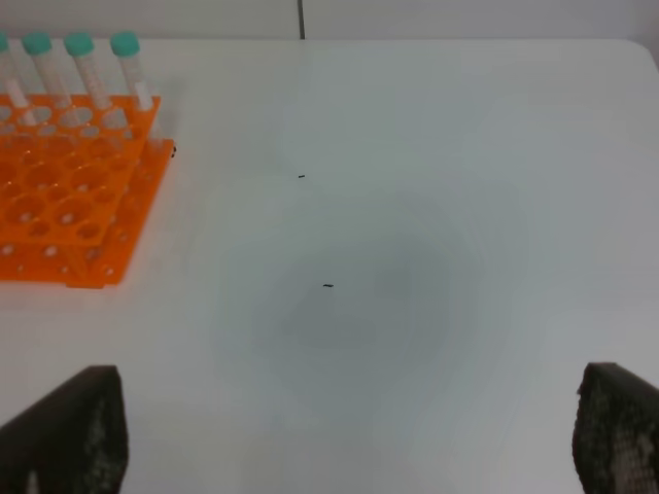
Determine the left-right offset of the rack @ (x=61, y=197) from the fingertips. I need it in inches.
8.0 inches left.

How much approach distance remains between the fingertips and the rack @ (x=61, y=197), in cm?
35.2 centimetres.

